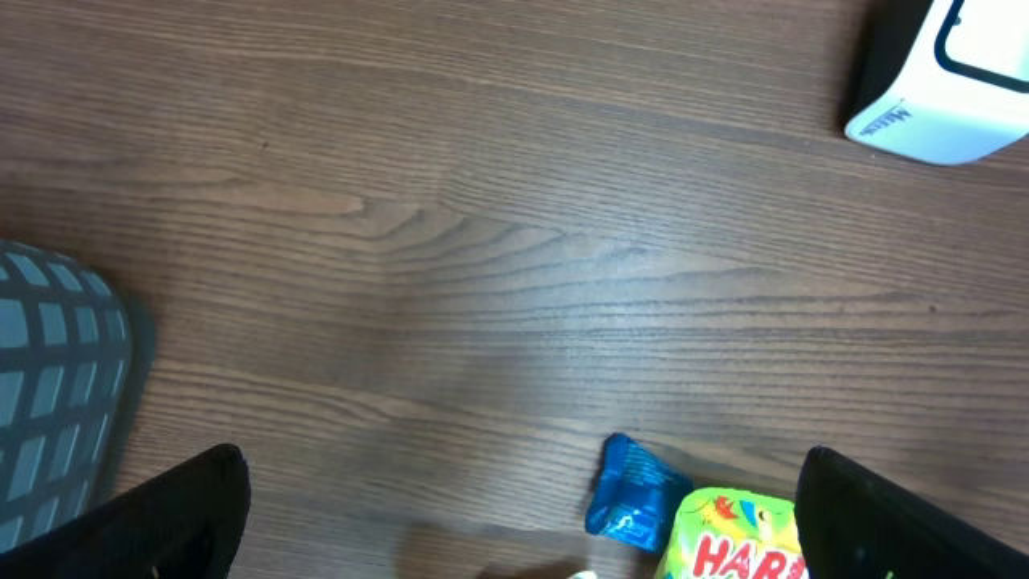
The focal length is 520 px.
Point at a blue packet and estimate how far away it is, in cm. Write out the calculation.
Location: (640, 489)
Endpoints: (625, 542), (652, 454)
Span in pixels = √((652 - 625)² + (542 - 454)²) = 92 px
Actual span ≈ 5.4 cm
Depth = focal length · actual span / span in pixels = 520 · 5.4 / 92 = 30.5 cm
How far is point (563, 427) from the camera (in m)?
0.337
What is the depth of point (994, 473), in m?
0.347
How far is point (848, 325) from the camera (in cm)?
34.9
